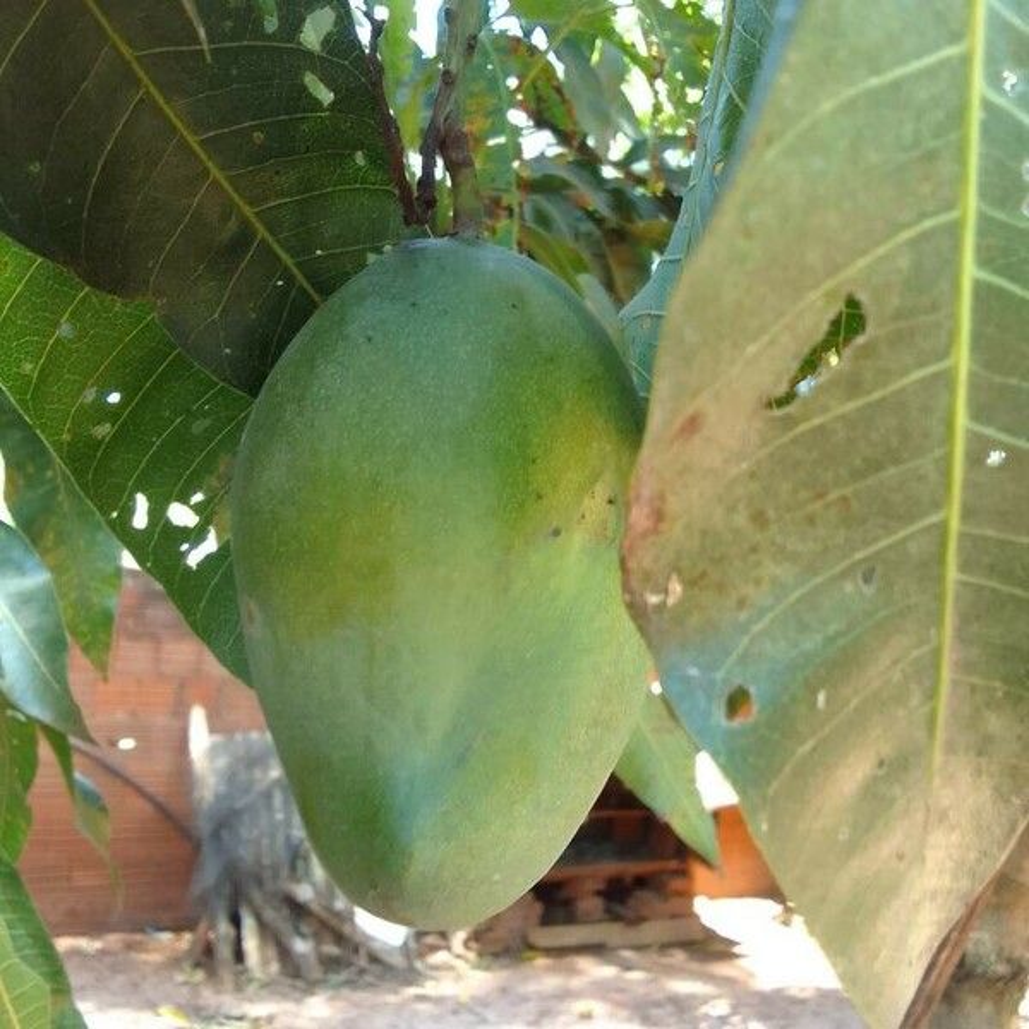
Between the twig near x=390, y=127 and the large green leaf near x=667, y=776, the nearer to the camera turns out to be the twig.
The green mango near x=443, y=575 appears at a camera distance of 40 centimeters.
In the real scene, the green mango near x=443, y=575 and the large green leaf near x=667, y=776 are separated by 14 centimeters, point to point.
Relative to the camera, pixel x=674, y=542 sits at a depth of 38 centimeters.
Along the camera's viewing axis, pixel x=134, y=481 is 46 centimeters out.
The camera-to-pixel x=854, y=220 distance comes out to 38 centimeters.
